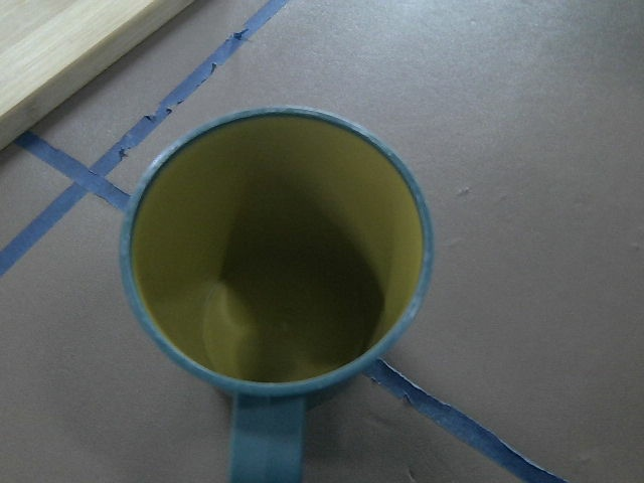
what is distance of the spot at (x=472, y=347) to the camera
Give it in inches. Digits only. 8.3
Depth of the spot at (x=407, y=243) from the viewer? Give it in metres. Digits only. 0.143
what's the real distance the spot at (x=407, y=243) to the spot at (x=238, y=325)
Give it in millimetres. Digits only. 97
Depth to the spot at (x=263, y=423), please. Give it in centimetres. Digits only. 11.5
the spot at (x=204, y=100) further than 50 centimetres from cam No.
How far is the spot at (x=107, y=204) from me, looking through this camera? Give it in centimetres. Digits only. 23.2
